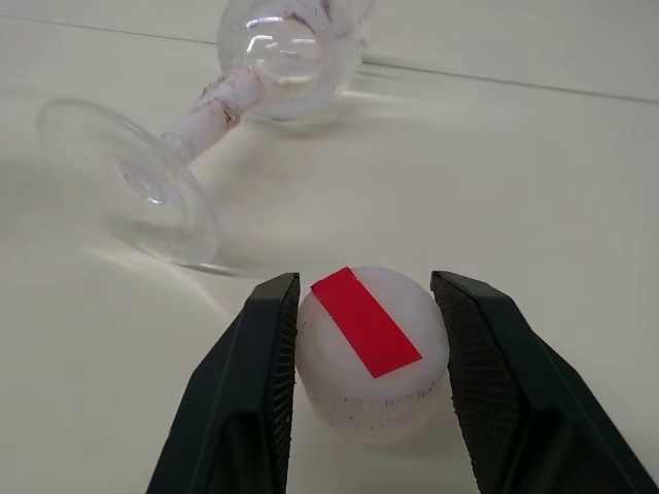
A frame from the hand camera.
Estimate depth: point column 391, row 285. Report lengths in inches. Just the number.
3.5
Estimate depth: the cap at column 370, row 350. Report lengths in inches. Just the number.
3.1
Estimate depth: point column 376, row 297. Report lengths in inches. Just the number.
3.4
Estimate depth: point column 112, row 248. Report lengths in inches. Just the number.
6.8
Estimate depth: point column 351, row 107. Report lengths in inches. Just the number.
9.4
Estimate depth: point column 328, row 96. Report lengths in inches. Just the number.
9.0
